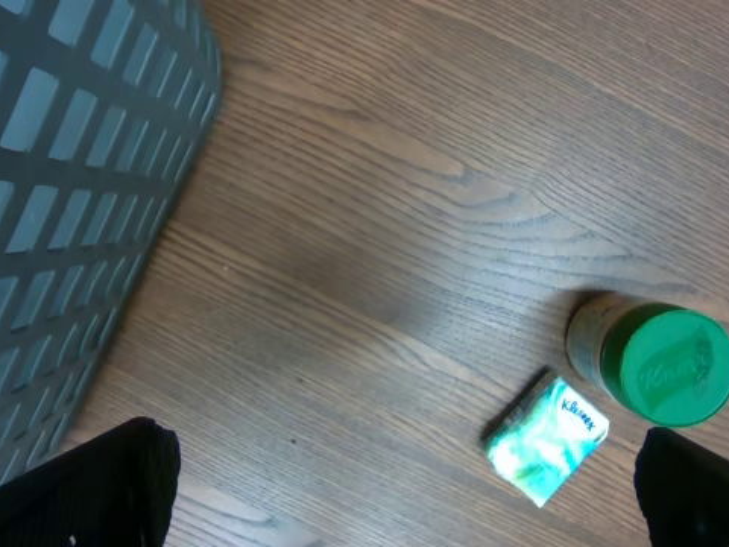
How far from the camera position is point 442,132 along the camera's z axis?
1.094ft

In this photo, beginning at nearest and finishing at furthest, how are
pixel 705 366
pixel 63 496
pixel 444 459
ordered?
1. pixel 63 496
2. pixel 705 366
3. pixel 444 459

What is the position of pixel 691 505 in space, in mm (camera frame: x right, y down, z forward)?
(53, 37, 75)

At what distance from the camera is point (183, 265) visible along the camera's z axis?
350 millimetres

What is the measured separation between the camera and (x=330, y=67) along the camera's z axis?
335mm

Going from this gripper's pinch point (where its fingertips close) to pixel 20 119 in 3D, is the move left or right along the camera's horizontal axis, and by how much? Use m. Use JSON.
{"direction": "left", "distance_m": 0.110}

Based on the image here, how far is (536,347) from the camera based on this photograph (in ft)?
1.113

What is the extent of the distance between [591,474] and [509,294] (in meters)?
0.146

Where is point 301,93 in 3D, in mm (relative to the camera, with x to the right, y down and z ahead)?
(-42, -122, 337)

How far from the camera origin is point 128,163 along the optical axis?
9.15 inches

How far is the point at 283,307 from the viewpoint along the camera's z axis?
34.8 centimetres

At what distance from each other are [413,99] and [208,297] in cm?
19.5

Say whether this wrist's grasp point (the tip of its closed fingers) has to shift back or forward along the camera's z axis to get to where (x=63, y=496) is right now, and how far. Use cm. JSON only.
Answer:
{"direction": "back", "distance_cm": 2.3}

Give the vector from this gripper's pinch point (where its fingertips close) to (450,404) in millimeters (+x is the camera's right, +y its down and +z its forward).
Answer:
(55, 59, 251)

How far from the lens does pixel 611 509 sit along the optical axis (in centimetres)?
34.4

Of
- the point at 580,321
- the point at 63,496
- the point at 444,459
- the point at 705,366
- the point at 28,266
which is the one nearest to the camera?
the point at 63,496

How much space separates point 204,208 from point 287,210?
0.188 feet

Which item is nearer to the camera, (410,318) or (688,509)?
(688,509)

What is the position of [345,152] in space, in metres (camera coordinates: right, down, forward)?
(-0.012, -0.082, 0.338)

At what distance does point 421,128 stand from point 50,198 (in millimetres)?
223

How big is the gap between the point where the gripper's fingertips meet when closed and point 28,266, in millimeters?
171

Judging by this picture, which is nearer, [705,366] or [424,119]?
[705,366]

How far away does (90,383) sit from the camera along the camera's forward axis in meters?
0.336

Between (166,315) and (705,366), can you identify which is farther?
(166,315)

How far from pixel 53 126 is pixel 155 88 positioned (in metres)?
0.063

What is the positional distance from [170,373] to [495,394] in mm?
229

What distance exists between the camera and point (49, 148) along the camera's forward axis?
0.174 meters
